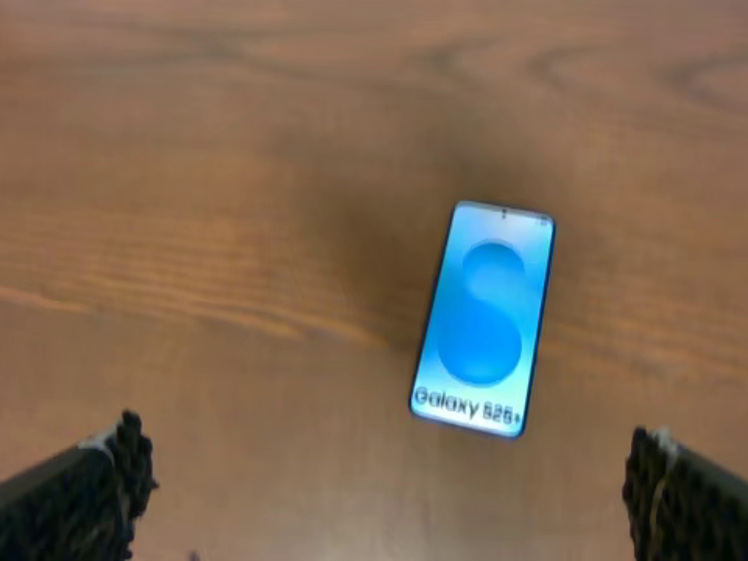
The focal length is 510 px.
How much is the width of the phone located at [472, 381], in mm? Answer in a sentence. A grasp on the phone located at [472, 381] requires a jaw opening of about 74 mm.
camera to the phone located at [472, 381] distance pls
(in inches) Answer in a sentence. The range from the camera to the phone located at [472, 381] is 13 in.
